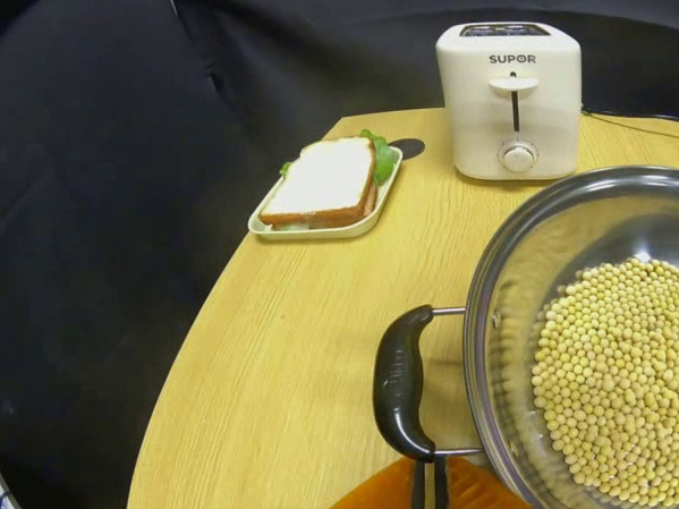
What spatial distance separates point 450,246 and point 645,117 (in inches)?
16.86

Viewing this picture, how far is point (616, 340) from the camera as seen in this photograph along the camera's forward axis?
0.546 ft

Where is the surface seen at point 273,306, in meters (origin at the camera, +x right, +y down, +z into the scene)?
(-0.057, 0.048, 0.301)

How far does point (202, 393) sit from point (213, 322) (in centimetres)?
7.8

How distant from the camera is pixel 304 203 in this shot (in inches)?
13.35

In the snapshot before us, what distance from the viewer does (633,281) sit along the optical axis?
0.616ft

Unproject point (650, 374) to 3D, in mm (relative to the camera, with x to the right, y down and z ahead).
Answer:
(176, 75, 141)

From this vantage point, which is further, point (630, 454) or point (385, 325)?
point (385, 325)

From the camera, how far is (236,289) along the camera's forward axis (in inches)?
13.29

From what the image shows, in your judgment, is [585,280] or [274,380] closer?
[585,280]

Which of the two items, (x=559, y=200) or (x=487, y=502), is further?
(x=559, y=200)

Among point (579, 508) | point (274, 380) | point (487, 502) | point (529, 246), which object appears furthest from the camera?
point (274, 380)

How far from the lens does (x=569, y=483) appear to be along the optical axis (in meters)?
0.119

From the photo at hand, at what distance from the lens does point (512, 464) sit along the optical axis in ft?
0.350

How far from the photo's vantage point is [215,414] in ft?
0.782

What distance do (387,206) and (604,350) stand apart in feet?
0.806

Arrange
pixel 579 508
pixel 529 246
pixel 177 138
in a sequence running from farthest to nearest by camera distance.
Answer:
pixel 177 138 → pixel 529 246 → pixel 579 508

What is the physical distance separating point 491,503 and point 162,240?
2.102ft

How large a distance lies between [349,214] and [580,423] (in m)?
0.253

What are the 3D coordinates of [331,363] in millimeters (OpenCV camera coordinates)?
(-8, 83, 237)

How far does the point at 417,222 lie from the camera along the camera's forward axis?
12.61 inches

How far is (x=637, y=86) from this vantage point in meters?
0.400

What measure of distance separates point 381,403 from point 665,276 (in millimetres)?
222
